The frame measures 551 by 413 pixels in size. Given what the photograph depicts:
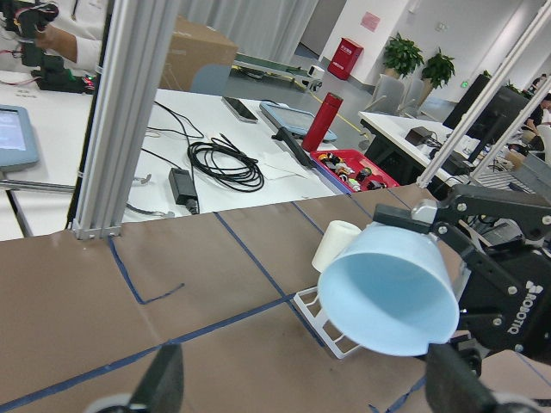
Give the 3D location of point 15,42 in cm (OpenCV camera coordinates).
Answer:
(-69.8, -43.2, 104.5)

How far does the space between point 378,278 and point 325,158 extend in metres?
1.130

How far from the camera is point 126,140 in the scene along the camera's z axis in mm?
539

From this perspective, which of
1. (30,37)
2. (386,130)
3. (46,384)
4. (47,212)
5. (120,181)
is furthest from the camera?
(386,130)

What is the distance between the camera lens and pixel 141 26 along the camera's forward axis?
17.67 inches

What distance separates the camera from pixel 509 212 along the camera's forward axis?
0.268 meters

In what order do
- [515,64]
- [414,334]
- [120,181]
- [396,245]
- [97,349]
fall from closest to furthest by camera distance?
[396,245]
[414,334]
[97,349]
[120,181]
[515,64]

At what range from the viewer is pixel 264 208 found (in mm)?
908

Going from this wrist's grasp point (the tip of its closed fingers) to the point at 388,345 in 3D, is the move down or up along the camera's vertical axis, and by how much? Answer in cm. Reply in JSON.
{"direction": "down", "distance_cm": 4.6}

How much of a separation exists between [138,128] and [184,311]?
0.893 ft

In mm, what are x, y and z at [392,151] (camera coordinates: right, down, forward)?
(603, -289, 2125)

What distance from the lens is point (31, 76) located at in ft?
3.479

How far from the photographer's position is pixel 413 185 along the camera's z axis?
1.447 m

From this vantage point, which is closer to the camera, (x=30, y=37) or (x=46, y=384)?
(x=46, y=384)

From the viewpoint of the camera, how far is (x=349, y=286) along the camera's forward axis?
12.21 inches

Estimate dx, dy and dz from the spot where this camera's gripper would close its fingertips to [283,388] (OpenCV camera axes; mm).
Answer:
(-5, 201, 405)

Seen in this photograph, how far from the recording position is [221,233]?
0.773 metres

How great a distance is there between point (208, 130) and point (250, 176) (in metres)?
0.246

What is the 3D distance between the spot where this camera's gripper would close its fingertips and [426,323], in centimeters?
16.1

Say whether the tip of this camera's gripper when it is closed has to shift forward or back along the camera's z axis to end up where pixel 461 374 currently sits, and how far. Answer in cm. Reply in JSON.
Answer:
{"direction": "back", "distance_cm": 3.9}

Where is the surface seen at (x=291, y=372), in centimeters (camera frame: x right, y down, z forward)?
(1.8, 24.8, 59.3)

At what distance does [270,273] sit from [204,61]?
269.9 cm

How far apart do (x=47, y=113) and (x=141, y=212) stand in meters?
0.387

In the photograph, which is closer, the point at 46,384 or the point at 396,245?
the point at 396,245

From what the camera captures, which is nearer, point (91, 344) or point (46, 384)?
point (46, 384)

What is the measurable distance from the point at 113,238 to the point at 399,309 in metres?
0.492

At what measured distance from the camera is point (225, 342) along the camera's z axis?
1.909 ft
